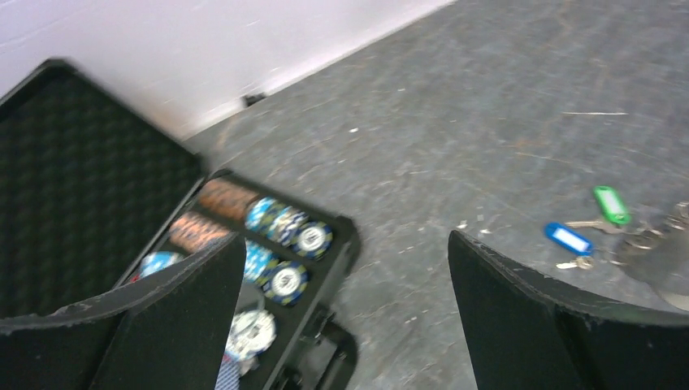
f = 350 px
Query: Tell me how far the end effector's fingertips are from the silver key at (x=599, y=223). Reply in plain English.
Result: My estimate: 34.6 cm.
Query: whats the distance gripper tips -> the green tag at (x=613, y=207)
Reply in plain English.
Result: 35.9 cm.
